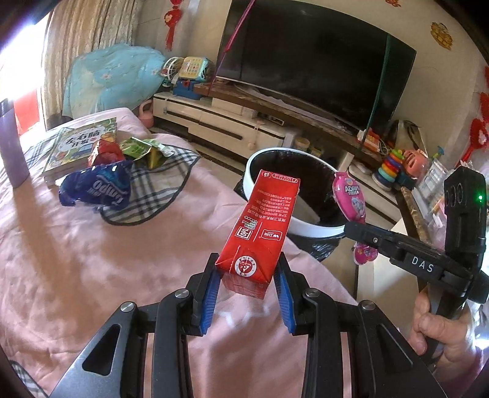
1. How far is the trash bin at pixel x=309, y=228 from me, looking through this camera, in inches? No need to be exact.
~9 in
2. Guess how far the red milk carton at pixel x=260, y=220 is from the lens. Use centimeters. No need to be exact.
~12 cm
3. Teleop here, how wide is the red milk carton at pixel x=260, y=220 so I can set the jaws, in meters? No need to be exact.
~0.03 m
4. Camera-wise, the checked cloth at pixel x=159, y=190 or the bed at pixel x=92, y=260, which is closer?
the bed
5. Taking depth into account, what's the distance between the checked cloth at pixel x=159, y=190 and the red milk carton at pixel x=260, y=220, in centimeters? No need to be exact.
~18 cm
